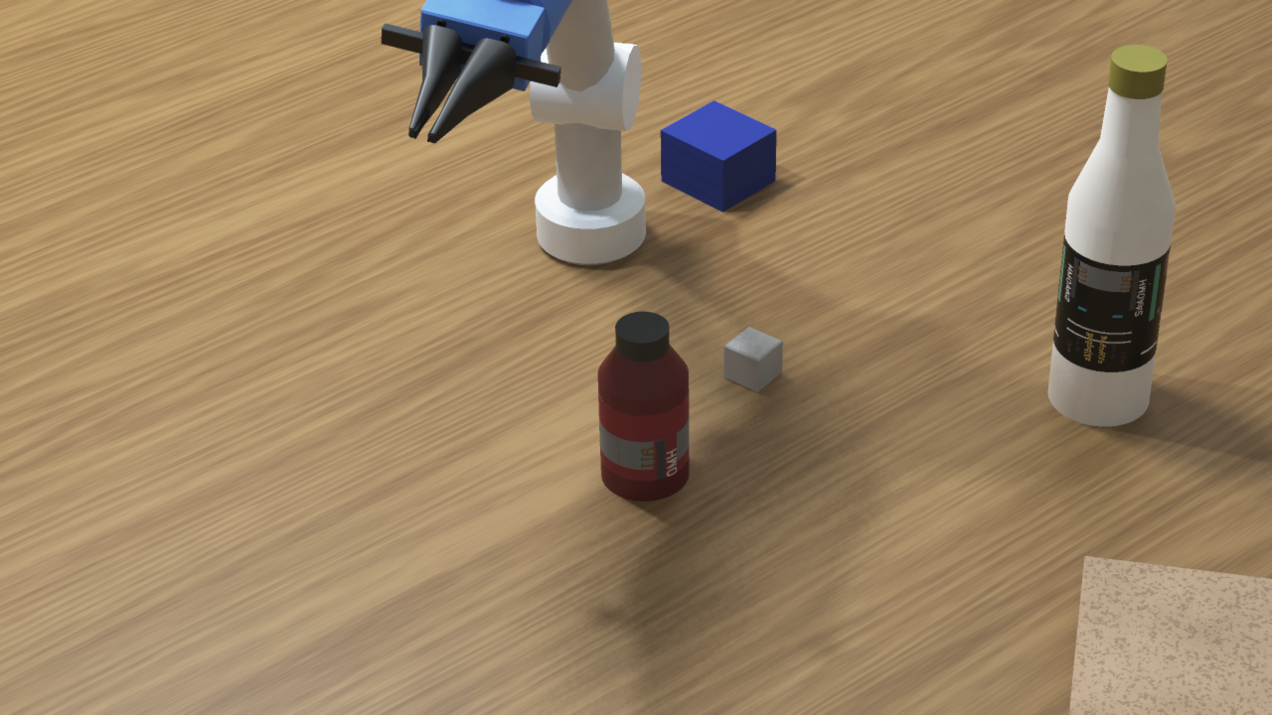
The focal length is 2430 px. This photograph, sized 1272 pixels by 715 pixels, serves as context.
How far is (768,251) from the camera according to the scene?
1.586 m

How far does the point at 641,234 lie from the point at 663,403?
26.1 centimetres

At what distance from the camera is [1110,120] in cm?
133.4

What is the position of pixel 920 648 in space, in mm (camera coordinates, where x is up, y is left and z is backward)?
(-154, -150, -1283)

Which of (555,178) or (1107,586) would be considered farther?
(555,178)

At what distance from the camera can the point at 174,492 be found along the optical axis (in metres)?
1.399

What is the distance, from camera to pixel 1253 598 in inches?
50.40

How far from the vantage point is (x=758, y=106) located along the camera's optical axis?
1.735 m

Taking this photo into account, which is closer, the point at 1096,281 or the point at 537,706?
the point at 537,706

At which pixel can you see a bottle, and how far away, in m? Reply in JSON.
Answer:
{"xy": [1115, 254], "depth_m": 1.360}

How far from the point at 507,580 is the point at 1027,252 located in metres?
0.451

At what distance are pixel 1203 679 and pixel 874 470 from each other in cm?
24.8

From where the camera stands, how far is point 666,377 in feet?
4.410

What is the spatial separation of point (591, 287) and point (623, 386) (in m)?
0.223

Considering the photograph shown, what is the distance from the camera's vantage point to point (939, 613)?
1.305 m

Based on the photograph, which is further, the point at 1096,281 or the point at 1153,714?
the point at 1096,281

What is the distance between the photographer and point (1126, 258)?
4.465 ft

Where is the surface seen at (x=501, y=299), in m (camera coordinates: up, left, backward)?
(0.037, 0.086, -1.548)
